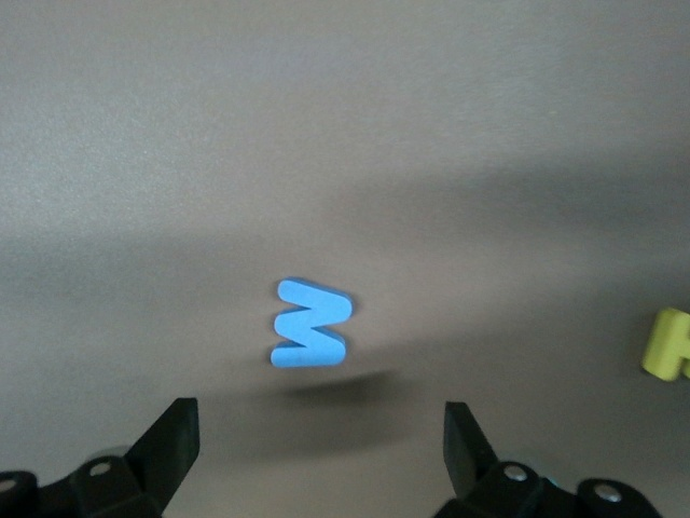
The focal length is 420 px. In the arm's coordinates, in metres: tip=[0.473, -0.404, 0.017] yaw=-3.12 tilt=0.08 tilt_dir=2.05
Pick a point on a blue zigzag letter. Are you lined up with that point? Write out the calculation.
Blue zigzag letter: at (315, 345)
Going straight down, the gripper lands at: (323, 392)
Error right in the image ≈ -0.003 m
Error up in the image ≈ 0.024 m
Image right, in the arm's axes = (cos(yaw), sin(yaw)) = (cos(-3.12), sin(-3.12)) = (-1.000, -0.022)
Image up, in the arm's axes = (-sin(yaw), cos(yaw)) = (0.022, -1.000)
Move = error right × image right + error up × image up = -0.003 × (-1.000, -0.022) + 0.024 × (0.022, -1.000) = (0.004, -0.024) m
Target = tip + move = (0.473, -0.404) + (0.004, -0.024) = (0.477, -0.428) m
Distance to move = √(0.004² + (-0.024)²) = 0.024 m
Lined up (within 0.02 m)? 0.024 ≥ 0.02, so no
